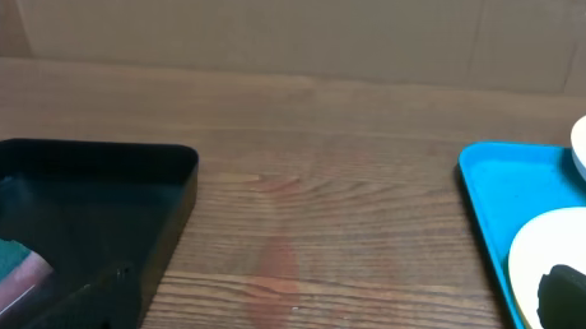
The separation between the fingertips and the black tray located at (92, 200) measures 33.5 cm.
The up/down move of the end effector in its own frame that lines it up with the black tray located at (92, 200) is 13.2 cm down.
